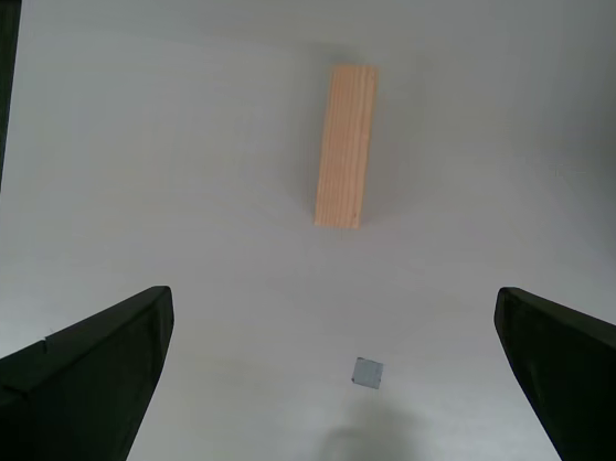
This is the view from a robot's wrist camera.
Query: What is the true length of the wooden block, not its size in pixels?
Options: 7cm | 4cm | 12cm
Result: 12cm
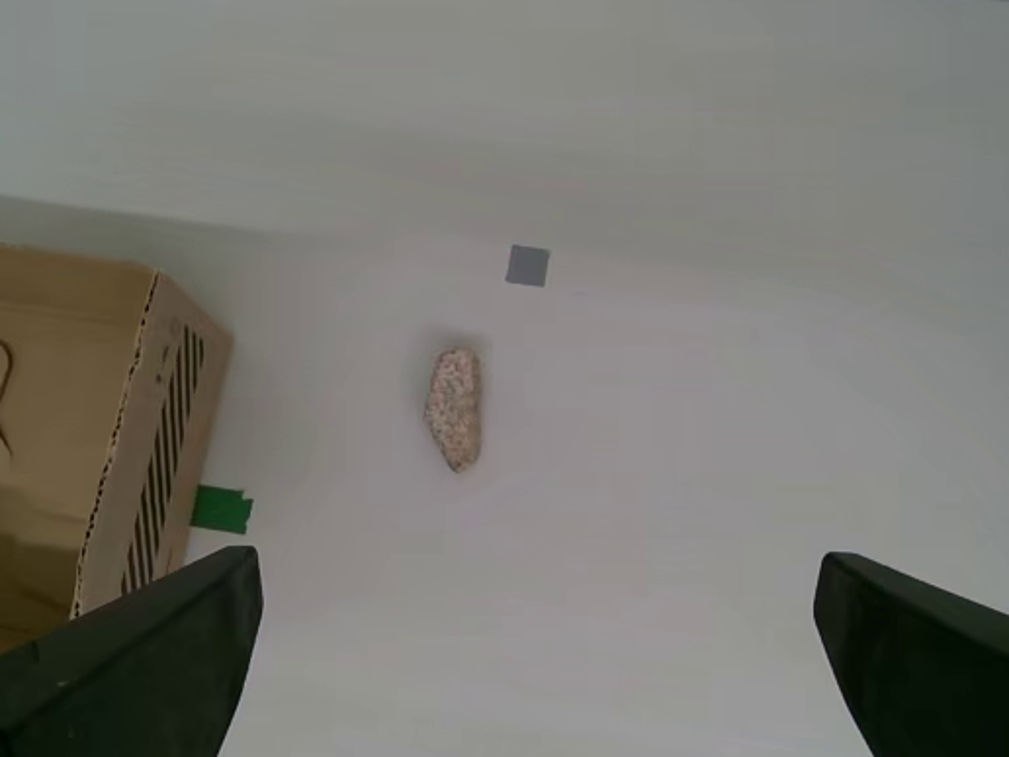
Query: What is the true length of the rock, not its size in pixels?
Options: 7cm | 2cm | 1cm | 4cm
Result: 7cm
